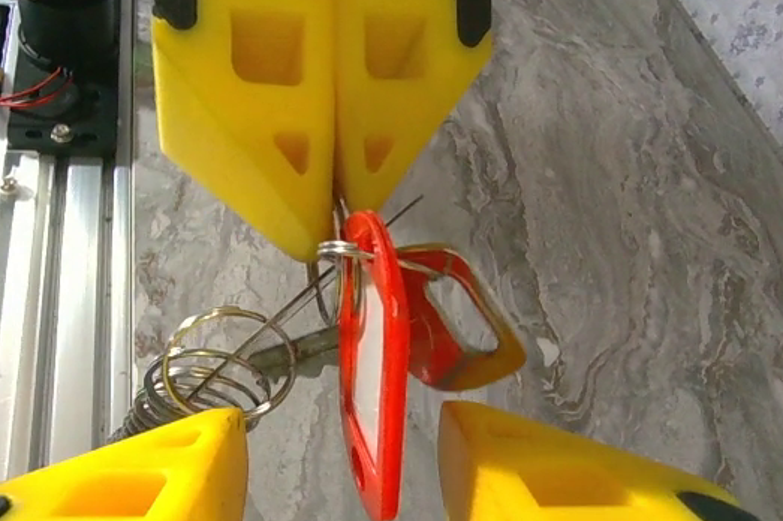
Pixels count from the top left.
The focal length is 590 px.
<question>What's the left/right, up/down, in/out move that gets the jaws onto the red tag at (373, 319), in cm? Just the number. Count right and up and forward as positive.</question>
<answer>0.4, 2.4, -0.3</answer>
